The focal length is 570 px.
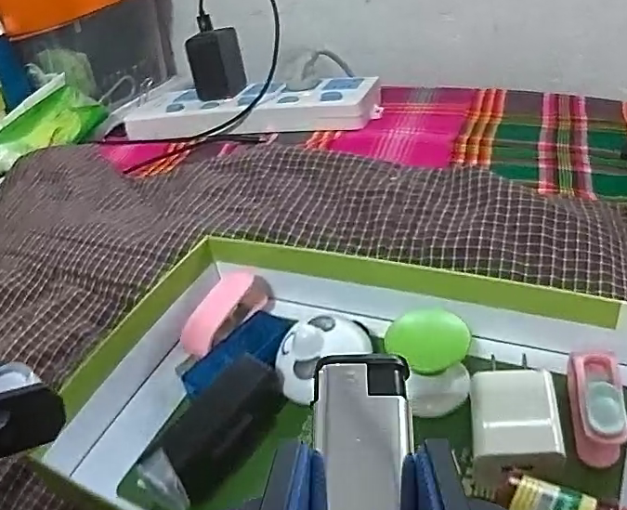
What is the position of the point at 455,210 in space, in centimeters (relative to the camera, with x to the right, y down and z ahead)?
(8.1, -2.6, 32.0)

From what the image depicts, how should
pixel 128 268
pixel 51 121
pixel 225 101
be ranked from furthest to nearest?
pixel 51 121 > pixel 225 101 > pixel 128 268

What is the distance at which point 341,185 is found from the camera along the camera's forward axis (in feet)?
1.20

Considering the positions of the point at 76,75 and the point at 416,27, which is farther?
the point at 76,75

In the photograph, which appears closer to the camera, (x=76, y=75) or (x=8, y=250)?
(x=8, y=250)

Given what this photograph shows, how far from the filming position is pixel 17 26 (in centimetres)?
58.9

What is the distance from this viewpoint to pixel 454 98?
51.6cm

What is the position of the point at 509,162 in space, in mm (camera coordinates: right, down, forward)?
(143, -71, 401)

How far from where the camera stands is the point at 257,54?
69.3 centimetres

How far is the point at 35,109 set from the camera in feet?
1.93

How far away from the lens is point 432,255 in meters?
0.30

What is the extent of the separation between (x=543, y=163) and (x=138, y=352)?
1.007ft

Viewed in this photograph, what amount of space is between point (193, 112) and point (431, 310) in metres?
0.38

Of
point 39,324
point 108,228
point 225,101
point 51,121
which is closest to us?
point 39,324

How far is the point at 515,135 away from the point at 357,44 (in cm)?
25.7

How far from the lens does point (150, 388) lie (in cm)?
25.4

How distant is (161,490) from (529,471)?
0.420ft

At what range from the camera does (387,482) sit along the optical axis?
4.26 inches

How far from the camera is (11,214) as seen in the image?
43.3cm

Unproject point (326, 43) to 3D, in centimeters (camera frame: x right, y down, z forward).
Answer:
(1.2, -24.8, 63.7)

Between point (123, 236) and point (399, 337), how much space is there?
220 millimetres

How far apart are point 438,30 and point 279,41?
0.20m

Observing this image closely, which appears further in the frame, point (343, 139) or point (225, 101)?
point (225, 101)
